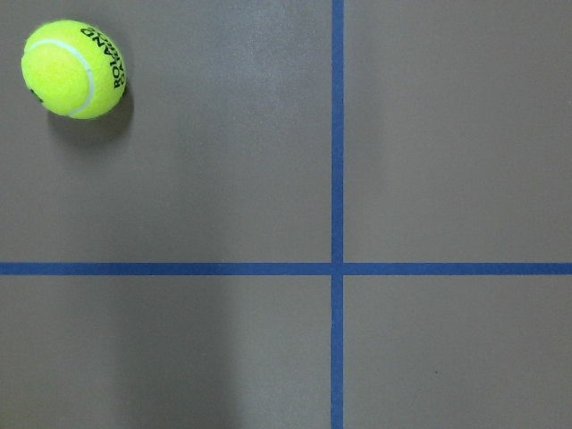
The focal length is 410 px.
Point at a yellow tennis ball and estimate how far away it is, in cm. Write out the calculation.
Pixel: (72, 63)
Endpoints: (73, 21), (73, 117)
Size in pixels = 117 - 21 = 96 px
Actual size ≈ 6.6 cm
Depth = focal length × actual size / size in pixels = 410 × 6.6 / 96 = 28.2 cm
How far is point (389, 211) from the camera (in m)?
0.344
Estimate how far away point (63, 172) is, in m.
0.333
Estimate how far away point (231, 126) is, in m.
0.341
